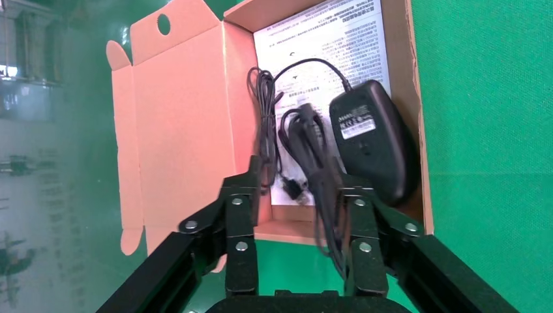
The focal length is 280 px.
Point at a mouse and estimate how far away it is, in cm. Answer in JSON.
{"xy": [372, 139], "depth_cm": 22.1}
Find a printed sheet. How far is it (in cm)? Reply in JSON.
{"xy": [327, 39], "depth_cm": 27.4}
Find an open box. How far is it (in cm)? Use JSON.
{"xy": [176, 124], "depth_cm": 35.3}
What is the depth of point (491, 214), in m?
0.210
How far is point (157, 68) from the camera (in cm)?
36.9
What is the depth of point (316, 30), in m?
0.280
